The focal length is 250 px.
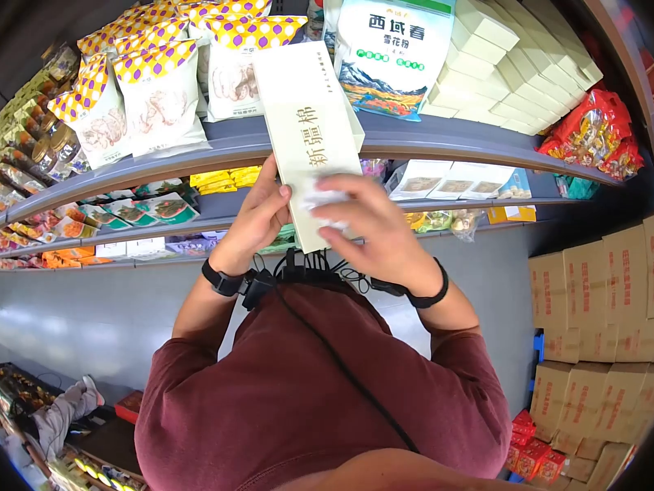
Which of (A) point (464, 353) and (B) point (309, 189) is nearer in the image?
(B) point (309, 189)

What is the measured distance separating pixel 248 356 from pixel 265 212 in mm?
163

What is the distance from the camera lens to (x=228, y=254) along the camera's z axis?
31.5 cm

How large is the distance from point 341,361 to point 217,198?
769mm

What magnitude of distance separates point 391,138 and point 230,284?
41.9 cm

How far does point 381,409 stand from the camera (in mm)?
181

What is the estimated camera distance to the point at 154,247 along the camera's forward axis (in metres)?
1.02

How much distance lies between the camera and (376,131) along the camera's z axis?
467mm

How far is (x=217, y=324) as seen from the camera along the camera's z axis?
353 mm

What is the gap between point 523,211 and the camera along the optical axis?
1432mm

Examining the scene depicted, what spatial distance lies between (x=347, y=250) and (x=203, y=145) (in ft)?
1.04

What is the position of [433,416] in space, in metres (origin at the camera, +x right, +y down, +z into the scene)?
(0.102, 0.164, 0.183)

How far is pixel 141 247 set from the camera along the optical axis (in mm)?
1011

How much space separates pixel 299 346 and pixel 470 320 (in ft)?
0.94

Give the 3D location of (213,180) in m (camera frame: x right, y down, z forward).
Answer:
(-0.365, -0.207, 0.733)

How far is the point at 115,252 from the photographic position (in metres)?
0.96

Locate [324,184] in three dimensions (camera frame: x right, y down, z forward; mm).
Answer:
(-2, -60, 241)

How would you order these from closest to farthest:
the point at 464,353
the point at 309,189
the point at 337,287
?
the point at 309,189 < the point at 464,353 < the point at 337,287

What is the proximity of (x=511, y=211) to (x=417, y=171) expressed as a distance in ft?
4.01

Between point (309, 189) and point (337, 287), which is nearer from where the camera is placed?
point (309, 189)

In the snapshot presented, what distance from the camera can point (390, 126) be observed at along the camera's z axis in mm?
470

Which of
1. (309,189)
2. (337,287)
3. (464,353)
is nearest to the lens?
(309,189)
